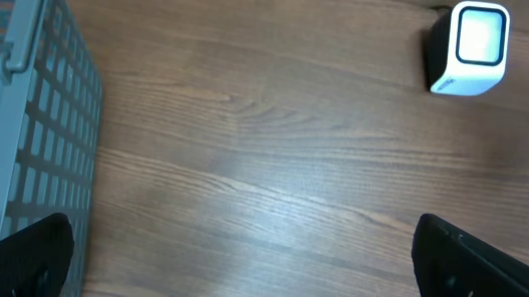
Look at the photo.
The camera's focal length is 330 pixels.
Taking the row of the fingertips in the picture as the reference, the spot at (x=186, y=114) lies above it.
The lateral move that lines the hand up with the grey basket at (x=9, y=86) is 14.7 cm to the left.
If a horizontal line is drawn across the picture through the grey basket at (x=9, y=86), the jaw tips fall below it.
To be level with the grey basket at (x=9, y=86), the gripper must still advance 12.5 cm.
